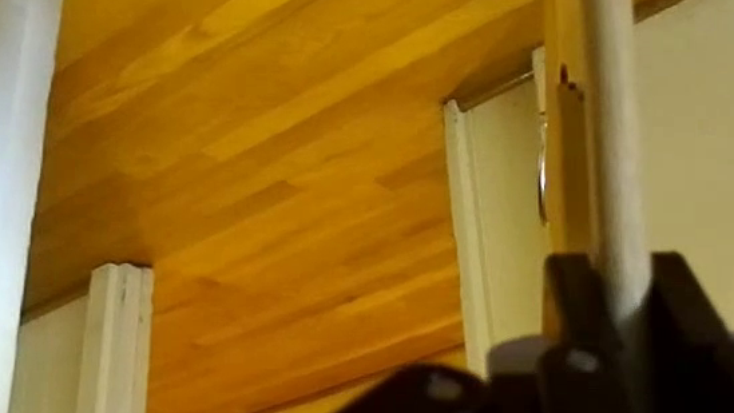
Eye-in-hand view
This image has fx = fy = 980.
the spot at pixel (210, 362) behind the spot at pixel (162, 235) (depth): 58 cm.
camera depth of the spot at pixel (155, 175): 171 cm.
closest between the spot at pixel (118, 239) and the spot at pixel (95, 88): The spot at pixel (95, 88).
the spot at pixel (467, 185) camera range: 148 cm.
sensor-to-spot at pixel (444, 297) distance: 216 cm.
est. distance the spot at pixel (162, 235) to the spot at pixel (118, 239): 9 cm.
